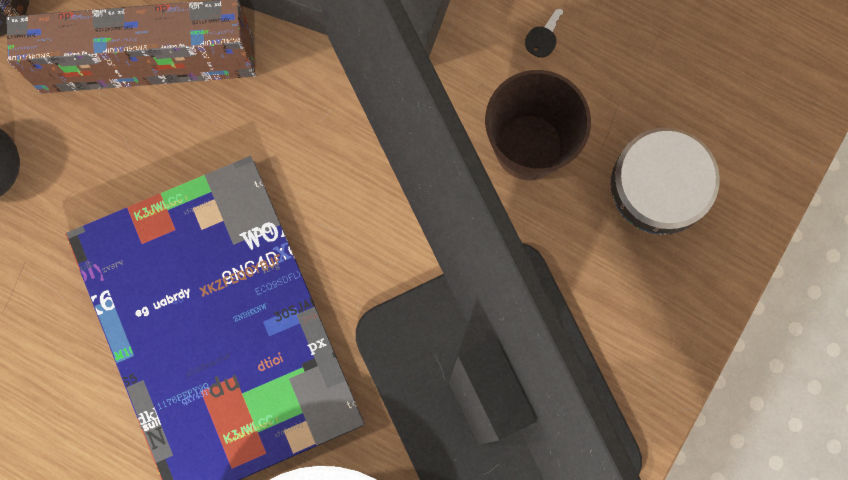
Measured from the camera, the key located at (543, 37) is 106 cm away.
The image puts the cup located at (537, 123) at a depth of 104 cm.
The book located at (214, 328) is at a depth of 100 cm.
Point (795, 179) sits 104 cm from the camera.
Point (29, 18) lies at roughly 97 cm from the camera.
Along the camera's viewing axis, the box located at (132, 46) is 97 cm out.
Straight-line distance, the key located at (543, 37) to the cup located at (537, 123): 8 cm.
